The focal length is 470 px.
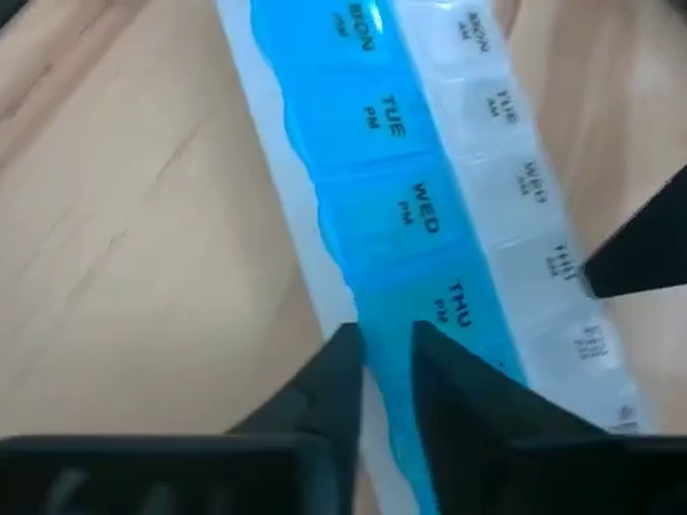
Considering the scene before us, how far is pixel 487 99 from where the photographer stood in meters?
0.140

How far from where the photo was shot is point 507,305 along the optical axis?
0.125 meters

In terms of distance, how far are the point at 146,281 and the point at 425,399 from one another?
0.077 meters

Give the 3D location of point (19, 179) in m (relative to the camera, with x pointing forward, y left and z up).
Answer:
(0.112, 0.079, 0.019)

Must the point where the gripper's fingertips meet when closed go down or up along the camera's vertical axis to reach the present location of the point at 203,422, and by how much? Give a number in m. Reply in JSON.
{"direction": "down", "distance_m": 0.024}

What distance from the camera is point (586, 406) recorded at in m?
0.129

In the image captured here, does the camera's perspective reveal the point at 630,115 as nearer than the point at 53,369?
No

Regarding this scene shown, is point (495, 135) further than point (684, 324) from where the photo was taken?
No

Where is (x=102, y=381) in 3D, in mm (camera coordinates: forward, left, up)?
(111, 59, -30)

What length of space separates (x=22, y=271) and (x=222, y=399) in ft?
0.189

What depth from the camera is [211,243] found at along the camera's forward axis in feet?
0.424

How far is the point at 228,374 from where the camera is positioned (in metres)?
0.124

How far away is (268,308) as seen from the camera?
133 millimetres

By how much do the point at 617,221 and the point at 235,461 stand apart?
0.225 metres

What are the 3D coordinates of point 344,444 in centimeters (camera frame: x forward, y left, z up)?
(6.3, 0.0, -2.5)

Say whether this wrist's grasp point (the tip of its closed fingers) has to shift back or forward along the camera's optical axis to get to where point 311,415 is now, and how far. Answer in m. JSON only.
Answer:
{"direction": "back", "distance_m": 0.047}

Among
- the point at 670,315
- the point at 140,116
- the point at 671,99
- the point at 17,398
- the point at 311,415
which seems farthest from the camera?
the point at 671,99

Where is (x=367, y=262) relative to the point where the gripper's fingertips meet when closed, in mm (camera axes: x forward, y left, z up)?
(0, 4, 18)

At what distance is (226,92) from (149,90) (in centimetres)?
2.2

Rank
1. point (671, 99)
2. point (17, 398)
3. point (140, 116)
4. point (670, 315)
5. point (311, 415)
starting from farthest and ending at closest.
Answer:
point (671, 99) → point (670, 315) → point (140, 116) → point (17, 398) → point (311, 415)

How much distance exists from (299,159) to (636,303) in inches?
6.87

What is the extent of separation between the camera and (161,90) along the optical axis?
0.132 meters

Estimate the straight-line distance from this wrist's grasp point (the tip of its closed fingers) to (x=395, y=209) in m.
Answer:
0.032

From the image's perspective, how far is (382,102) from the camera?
0.391 ft

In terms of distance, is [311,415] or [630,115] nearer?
[311,415]

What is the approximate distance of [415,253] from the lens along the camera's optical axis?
115 mm

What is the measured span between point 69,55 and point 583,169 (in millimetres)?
202
